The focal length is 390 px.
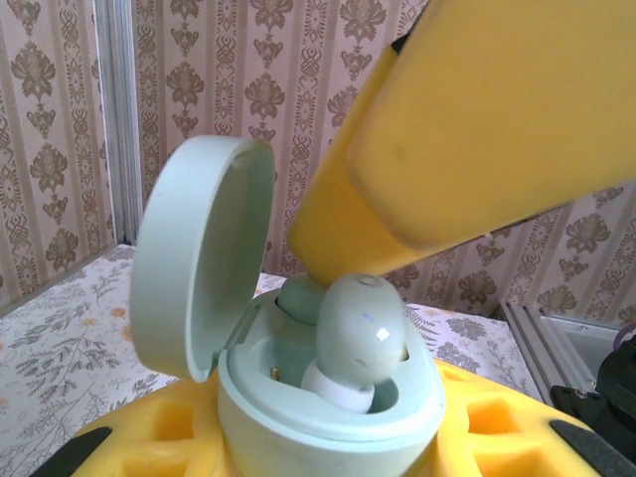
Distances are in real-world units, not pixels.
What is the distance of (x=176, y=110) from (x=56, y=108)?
0.178 meters

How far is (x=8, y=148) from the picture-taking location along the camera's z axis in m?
0.509

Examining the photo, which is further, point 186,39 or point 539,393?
point 186,39

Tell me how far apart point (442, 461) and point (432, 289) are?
68.9cm

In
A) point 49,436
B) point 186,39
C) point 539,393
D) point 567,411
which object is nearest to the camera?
point 49,436

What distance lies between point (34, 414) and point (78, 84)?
48.0 cm

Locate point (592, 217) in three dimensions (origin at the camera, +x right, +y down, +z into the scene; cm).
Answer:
(44.0, -3.6, 62.1)

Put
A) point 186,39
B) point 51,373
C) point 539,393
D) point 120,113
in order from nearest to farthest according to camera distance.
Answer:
point 51,373 < point 539,393 < point 186,39 < point 120,113

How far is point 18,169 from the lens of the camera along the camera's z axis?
0.528 meters

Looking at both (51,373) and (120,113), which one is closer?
(51,373)

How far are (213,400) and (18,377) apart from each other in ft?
1.581

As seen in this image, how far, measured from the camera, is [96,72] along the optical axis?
633 mm

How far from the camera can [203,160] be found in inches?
2.44

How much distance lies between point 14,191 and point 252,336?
0.618 m

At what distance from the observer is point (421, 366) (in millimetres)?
72

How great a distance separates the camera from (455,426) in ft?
0.213

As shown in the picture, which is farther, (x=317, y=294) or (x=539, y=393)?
(x=539, y=393)

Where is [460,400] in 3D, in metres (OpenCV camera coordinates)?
(0.026, 0.030, 0.072)

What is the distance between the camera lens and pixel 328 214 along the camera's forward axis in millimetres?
75

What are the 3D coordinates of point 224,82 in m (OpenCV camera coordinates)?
(-0.162, -0.260, 0.643)

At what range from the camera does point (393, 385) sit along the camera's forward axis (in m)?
0.066

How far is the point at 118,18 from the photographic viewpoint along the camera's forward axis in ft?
2.020
